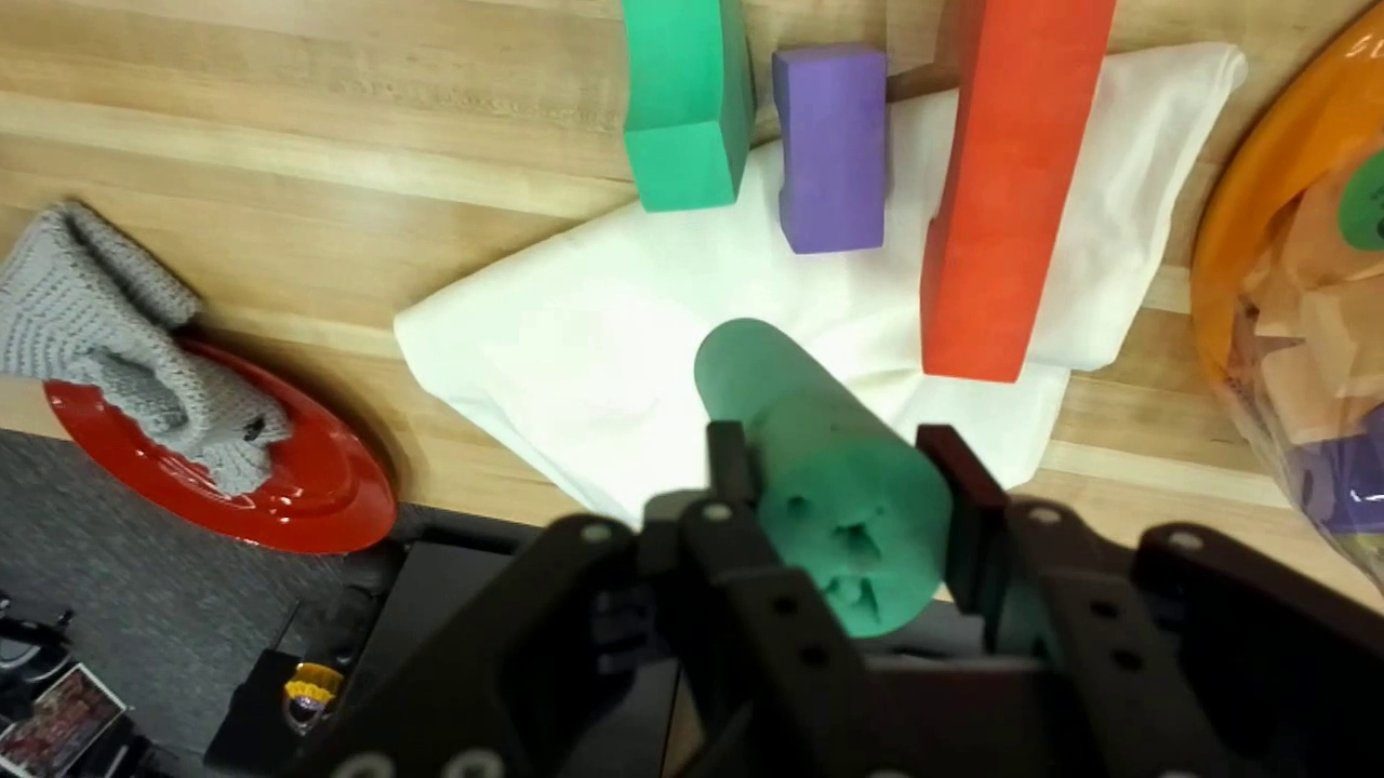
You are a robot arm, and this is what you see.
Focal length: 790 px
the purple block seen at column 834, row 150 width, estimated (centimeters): 3.9
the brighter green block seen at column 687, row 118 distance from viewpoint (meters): 0.284
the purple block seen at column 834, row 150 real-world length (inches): 3.0
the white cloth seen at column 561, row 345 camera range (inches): 16.9
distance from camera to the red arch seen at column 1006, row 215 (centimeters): 26.7
